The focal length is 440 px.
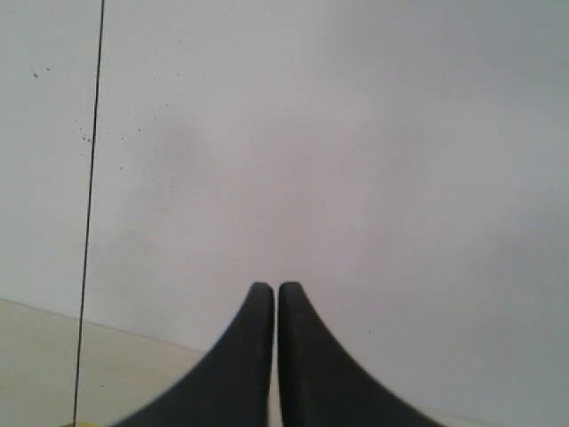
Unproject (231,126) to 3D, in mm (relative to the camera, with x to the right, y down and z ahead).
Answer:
(-74, -97, 632)

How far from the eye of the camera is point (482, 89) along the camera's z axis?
1.763 feet

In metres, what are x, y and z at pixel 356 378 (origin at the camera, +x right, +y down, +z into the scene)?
(0.012, 0.030, 0.073)

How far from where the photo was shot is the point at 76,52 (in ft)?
2.227

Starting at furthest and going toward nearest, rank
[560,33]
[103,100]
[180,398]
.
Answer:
[103,100]
[560,33]
[180,398]

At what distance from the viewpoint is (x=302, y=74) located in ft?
1.940

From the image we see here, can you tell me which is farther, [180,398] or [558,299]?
[558,299]

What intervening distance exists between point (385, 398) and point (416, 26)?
1.813ft

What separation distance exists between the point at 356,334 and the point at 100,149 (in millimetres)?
483

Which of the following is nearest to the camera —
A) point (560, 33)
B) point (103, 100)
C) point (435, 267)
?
point (560, 33)

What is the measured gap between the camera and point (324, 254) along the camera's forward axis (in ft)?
2.061

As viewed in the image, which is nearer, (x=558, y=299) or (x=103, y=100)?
(x=558, y=299)

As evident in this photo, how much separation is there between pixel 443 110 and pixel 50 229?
65.2cm

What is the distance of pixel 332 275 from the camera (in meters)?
0.631

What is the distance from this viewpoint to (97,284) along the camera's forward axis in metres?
0.746

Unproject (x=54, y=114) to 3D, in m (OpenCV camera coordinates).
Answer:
(-0.367, -0.128, 0.709)

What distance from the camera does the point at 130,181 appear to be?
0.694 m

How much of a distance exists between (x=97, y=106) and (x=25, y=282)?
356 millimetres

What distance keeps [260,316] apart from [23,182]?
0.788 metres

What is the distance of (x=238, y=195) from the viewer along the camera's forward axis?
0.648 m

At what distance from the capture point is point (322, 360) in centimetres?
7.8

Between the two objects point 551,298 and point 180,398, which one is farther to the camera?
point 551,298

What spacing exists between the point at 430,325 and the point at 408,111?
0.292m
